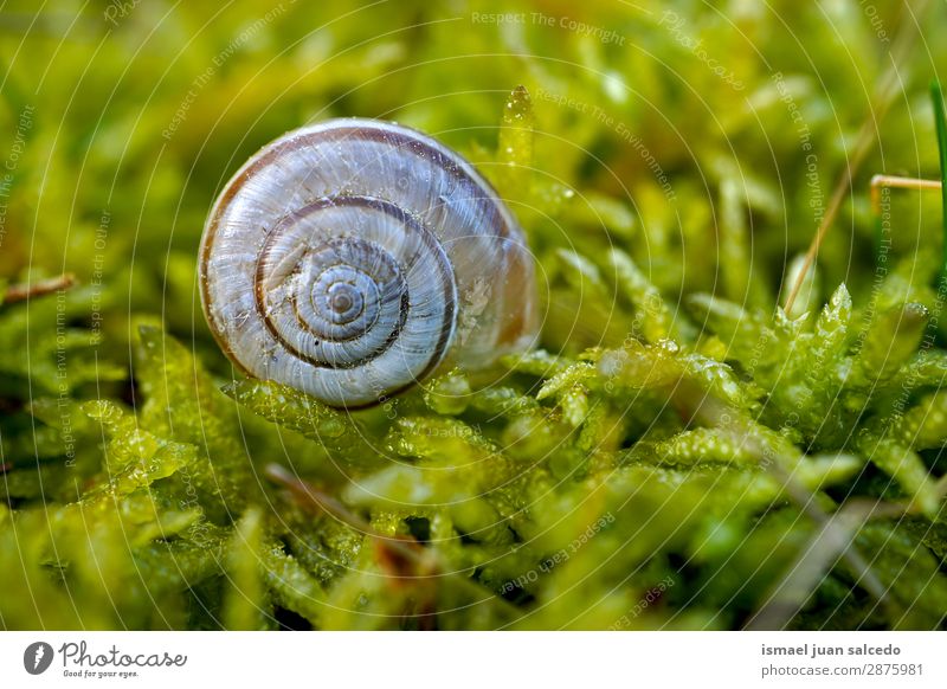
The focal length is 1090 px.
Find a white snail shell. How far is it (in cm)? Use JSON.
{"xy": [364, 264], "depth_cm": 4.5}
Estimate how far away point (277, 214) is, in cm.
4.5
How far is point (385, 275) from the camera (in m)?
0.045
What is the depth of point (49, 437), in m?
0.050
